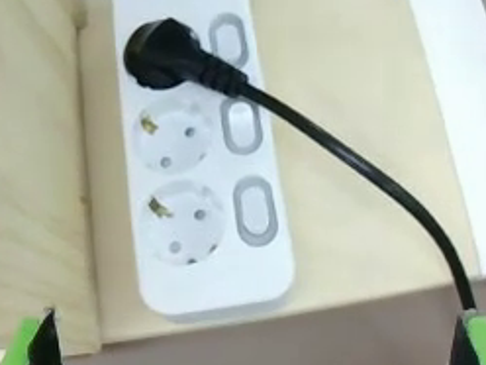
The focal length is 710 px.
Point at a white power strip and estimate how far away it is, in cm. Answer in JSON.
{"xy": [214, 258], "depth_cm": 30.4}
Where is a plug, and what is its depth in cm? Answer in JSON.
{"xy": [167, 55], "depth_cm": 32.6}
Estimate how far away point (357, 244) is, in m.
0.338
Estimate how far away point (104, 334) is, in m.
0.338
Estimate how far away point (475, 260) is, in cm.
32.7
